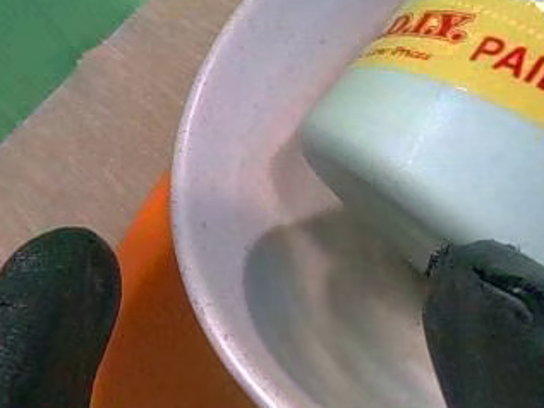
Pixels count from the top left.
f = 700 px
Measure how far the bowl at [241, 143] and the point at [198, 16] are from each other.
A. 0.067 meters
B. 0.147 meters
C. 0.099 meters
B
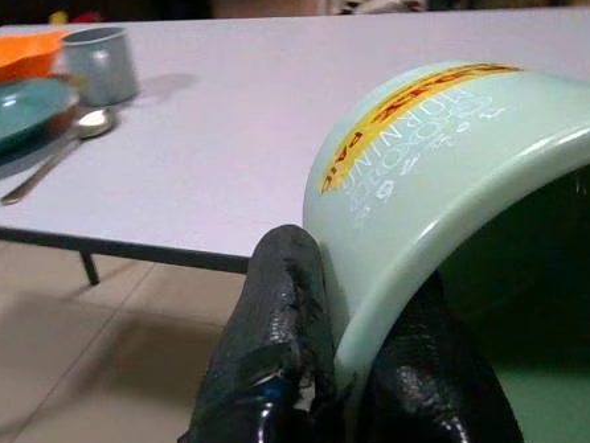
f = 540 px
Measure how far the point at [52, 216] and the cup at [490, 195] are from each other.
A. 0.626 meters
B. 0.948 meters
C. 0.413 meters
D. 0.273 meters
C
